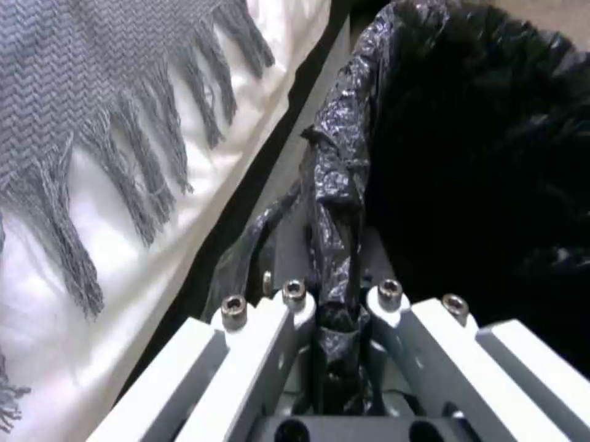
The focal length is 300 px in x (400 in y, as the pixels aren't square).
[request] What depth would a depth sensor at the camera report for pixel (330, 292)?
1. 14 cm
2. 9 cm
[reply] 2
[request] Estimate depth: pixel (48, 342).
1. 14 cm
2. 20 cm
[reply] 2
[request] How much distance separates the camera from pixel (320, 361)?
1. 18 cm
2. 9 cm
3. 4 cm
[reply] 2
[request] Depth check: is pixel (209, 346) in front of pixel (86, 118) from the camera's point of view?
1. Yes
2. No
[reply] 1
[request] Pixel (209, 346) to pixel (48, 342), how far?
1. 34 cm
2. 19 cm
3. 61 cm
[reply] 2
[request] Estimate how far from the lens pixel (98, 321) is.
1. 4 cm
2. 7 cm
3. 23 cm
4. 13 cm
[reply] 3
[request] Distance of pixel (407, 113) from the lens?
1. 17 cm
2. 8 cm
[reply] 1
